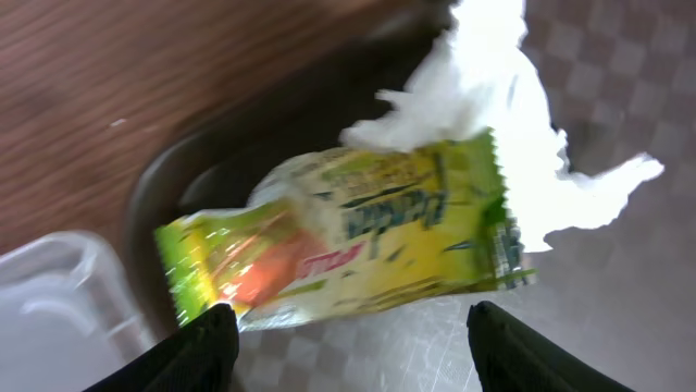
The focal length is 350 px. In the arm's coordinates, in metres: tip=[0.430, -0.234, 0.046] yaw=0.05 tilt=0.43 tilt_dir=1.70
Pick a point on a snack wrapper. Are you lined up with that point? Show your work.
Snack wrapper: at (385, 233)
Spot straight below the gripper: (347, 312)
Error right in the image ≈ 0.010 m
Error up in the image ≈ 0.024 m
Image right, in the arm's axes = (cos(yaw), sin(yaw)) = (cos(0.05), sin(0.05)) = (0.999, 0.050)
Image up, in the arm's axes = (-sin(yaw), cos(yaw)) = (-0.050, 0.999)
Move = error right × image right + error up × image up = 0.010 × (0.999, 0.050) + 0.024 × (-0.050, 0.999) = (0.009, 0.024) m
Target = tip + move = (0.430, -0.234) + (0.009, 0.024) = (0.439, -0.210) m
Distance to move = √(0.009² + 0.024²) = 0.026 m
Lined up (within 0.02 m)? 0.026 ≥ 0.02, so no
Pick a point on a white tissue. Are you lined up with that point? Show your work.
White tissue: at (474, 90)
Spot straight below the gripper: (347, 312)
Error right in the image ≈ 0.035 m
Error up in the image ≈ 0.063 m
Image right, in the arm's axes = (cos(yaw), sin(yaw)) = (cos(0.05), sin(0.05)) = (0.999, 0.050)
Image up, in the arm's axes = (-sin(yaw), cos(yaw)) = (-0.050, 0.999)
Move = error right × image right + error up × image up = 0.035 × (0.999, 0.050) + 0.063 × (-0.050, 0.999) = (0.032, 0.065) m
Target = tip + move = (0.430, -0.234) + (0.032, 0.065) = (0.462, -0.169) m
Distance to move = √(0.032² + 0.065²) = 0.072 m
Lined up (within 0.02 m)? 0.072 ≥ 0.02, so no
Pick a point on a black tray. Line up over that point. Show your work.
Black tray: at (203, 174)
Spot straight below the gripper: (347, 312)
Error right in the image ≈ -0.059 m
Error up in the image ≈ 0.040 m
Image right, in the arm's axes = (cos(yaw), sin(yaw)) = (cos(0.05), sin(0.05)) = (0.999, 0.050)
Image up, in the arm's axes = (-sin(yaw), cos(yaw)) = (-0.050, 0.999)
Move = error right × image right + error up × image up = -0.059 × (0.999, 0.050) + 0.040 × (-0.050, 0.999) = (-0.061, 0.037) m
Target = tip + move = (0.430, -0.234) + (-0.061, 0.037) = (0.369, -0.197) m
Distance to move = √((-0.061)² + 0.037²) = 0.071 m
Lined up before moving (within 0.02 m)? 0.071 ≥ 0.02, so no
